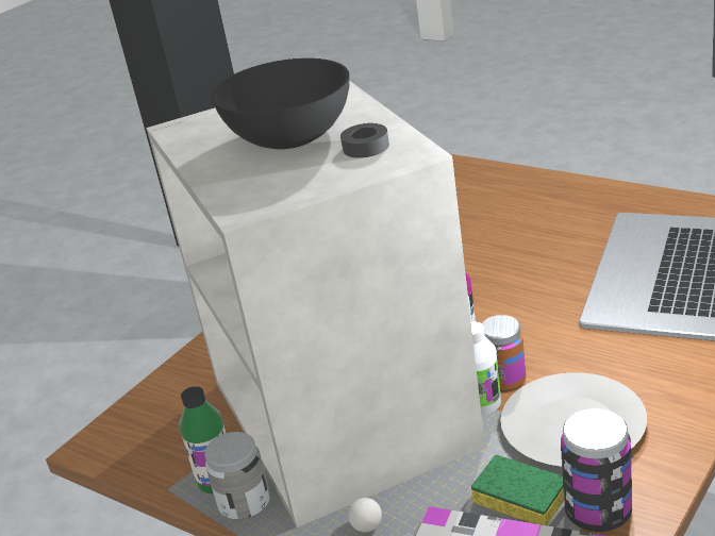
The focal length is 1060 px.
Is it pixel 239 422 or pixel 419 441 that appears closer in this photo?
pixel 419 441

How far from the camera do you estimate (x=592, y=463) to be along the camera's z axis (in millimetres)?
1226

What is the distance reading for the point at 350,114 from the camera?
4.521 feet

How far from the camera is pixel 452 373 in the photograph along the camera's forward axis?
1367 mm

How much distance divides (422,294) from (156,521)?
48.95 inches

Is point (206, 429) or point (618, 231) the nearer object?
point (206, 429)

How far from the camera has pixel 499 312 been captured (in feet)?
5.647

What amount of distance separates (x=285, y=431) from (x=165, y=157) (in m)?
0.383

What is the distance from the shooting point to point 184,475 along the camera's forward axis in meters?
1.496

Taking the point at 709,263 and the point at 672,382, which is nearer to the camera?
the point at 672,382

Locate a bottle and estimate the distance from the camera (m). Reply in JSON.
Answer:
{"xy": [199, 432], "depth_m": 1.400}

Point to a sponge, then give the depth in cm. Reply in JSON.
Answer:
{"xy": [518, 490], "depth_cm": 132.8}

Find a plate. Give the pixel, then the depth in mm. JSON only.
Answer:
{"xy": [555, 402], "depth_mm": 1500}

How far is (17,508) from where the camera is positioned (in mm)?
2405

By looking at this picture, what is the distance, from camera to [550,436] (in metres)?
1.441

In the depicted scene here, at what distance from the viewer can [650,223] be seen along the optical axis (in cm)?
186.2

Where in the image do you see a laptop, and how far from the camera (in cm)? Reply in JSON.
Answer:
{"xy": [677, 272], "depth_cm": 171.7}

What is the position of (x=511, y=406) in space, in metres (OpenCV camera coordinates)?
(0.218, 0.197, 1.493)

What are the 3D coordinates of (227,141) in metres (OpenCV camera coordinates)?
(-0.167, -0.161, 1.359)

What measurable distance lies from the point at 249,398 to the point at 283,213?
1.665 feet

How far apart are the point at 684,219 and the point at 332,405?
0.860 m
